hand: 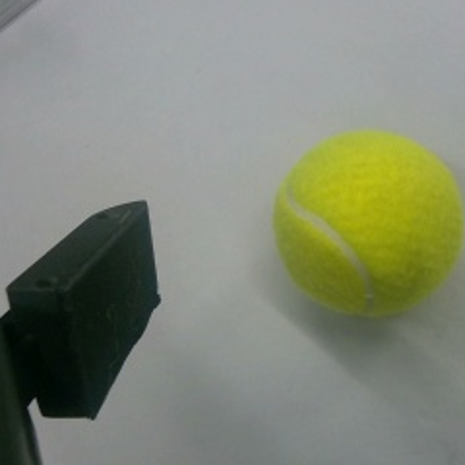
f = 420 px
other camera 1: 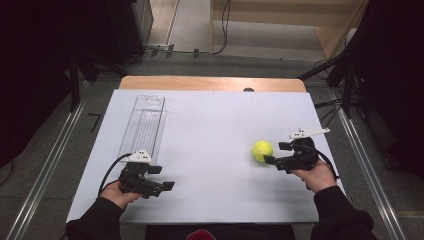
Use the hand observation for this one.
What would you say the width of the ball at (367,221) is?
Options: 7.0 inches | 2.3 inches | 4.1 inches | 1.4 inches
2.3 inches
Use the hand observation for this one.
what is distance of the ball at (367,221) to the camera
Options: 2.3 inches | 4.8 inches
4.8 inches
